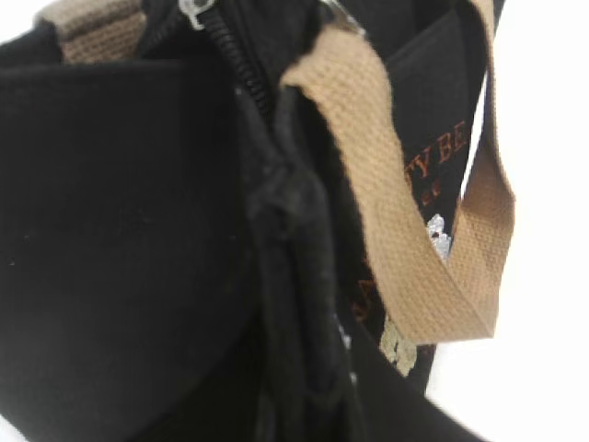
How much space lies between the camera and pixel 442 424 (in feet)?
0.217

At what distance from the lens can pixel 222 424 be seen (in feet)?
0.212

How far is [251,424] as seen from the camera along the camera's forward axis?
0.211ft

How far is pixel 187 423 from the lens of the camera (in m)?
0.065

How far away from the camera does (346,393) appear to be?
0.243ft

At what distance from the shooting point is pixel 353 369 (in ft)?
0.266

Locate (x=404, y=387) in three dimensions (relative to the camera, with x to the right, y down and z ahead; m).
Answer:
(0.018, 0.030, 0.077)

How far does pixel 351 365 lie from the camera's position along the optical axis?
0.082m

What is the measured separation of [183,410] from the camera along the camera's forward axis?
0.069 metres

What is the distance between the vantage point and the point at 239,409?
6.9cm
